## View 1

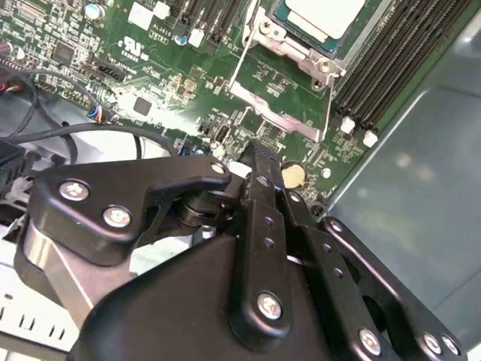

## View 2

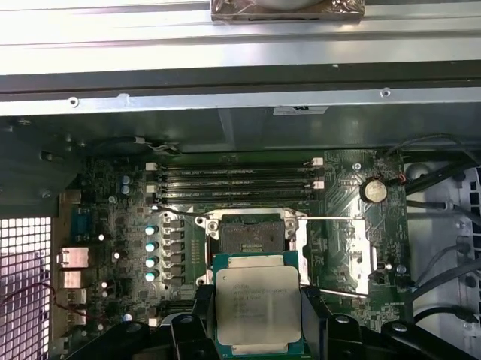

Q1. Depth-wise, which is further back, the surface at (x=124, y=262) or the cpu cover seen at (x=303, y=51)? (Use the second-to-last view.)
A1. cpu cover seen at (x=303, y=51)

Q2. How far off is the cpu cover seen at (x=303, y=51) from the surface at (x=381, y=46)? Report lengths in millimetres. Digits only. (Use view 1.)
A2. 53

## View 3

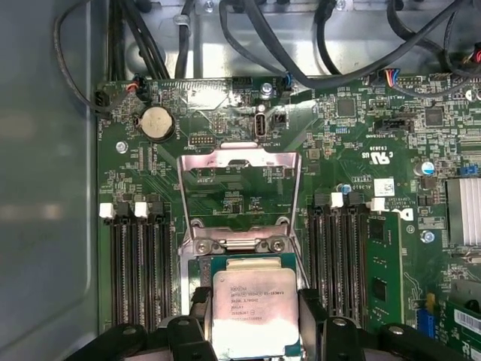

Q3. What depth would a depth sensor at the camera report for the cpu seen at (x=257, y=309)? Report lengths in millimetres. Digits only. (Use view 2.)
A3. 149

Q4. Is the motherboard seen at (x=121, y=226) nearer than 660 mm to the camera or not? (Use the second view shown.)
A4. yes

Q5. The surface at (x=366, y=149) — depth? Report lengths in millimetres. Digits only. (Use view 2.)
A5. 279

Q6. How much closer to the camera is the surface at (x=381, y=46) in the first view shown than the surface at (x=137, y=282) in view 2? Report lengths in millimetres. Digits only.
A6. 76

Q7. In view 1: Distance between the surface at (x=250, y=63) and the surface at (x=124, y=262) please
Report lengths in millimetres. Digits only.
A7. 166

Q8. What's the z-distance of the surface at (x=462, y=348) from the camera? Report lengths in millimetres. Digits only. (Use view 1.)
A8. 85

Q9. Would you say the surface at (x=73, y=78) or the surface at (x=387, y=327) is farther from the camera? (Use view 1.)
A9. surface at (x=73, y=78)

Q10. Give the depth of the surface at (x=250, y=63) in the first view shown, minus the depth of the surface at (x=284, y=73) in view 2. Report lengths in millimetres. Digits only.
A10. 71

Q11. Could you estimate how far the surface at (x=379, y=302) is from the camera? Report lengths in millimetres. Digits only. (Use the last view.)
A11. 171

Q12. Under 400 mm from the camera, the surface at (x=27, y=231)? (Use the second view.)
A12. yes

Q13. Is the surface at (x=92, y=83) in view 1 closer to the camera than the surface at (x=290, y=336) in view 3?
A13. no

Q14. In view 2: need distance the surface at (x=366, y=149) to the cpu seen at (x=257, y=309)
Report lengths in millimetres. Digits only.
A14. 196

